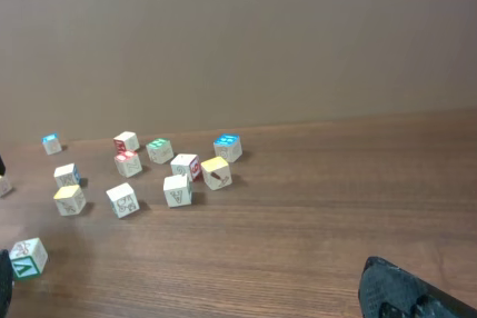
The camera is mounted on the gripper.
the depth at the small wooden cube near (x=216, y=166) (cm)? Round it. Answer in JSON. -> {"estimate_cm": 47}
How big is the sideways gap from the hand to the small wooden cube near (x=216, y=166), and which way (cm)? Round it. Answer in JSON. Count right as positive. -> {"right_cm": 4}
